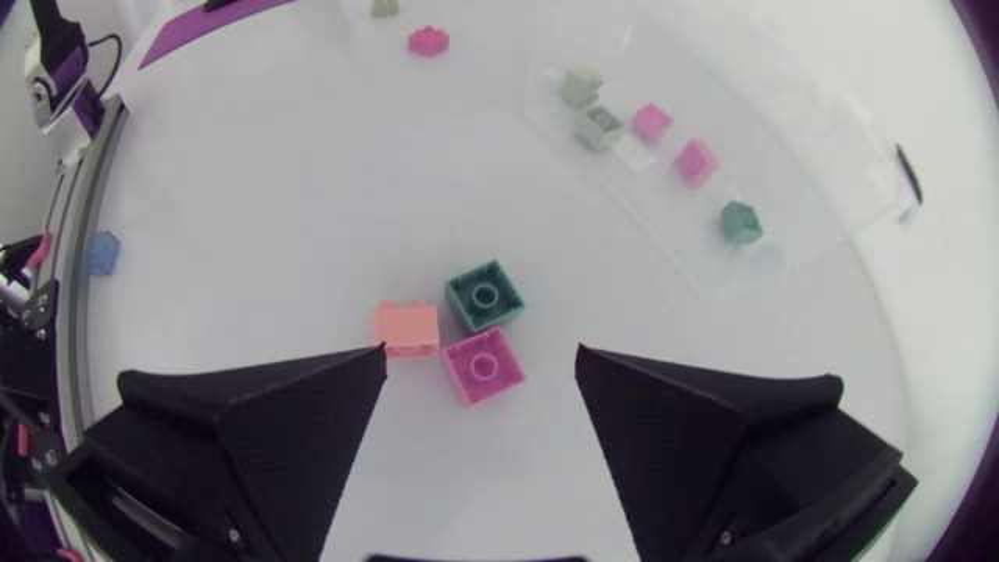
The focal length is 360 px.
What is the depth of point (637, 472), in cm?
6.7
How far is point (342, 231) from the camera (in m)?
0.214
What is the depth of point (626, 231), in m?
0.249
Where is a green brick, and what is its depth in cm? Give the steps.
Location: (484, 298)
Opposite edges: (469, 270), (496, 323)
Size in pixels = sqrt((496 - 469)**2 + (323 - 270)**2) = 59 px
True size ~ 3.2 cm
Distance from the camera = focal length * true size / size in pixels = 360 * 3.2 / 59 = 19.5 cm
